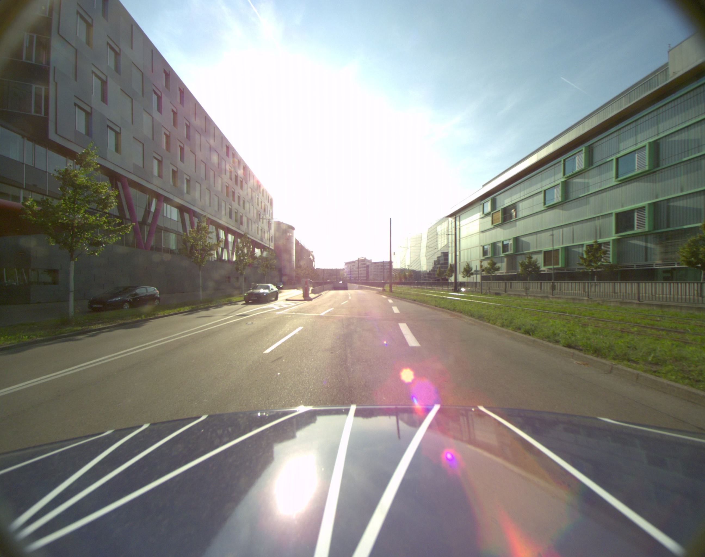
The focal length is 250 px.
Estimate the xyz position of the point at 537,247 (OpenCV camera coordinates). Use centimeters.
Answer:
(3424, -630, 4607)

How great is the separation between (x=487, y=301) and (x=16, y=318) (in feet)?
79.2

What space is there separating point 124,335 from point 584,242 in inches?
2031

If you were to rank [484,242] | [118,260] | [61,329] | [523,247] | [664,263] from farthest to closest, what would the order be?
1. [484,242]
2. [523,247]
3. [664,263]
4. [118,260]
5. [61,329]

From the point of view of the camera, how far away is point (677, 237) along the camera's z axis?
27.1m

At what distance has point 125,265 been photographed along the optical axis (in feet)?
78.6

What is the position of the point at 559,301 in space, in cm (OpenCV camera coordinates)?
(1259, 125, 1517)

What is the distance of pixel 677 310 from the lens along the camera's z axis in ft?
35.5

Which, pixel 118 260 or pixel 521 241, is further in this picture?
pixel 521 241

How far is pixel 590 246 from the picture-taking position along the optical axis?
1226 inches

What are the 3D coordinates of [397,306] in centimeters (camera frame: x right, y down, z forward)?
(232, 134, 1320)

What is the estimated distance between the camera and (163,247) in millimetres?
30604

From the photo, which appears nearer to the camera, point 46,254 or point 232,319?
point 232,319

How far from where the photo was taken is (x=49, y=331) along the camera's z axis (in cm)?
863

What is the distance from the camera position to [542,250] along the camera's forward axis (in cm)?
4517

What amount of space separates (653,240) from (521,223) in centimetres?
2225

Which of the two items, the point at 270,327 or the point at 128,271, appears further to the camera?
the point at 128,271

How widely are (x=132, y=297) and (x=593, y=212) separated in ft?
175

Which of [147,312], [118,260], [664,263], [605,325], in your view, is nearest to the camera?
[605,325]

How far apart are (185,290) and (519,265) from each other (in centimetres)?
5956

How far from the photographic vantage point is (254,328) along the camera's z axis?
29.4ft

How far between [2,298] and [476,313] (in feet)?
91.3

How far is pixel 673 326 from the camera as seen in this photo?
754 cm
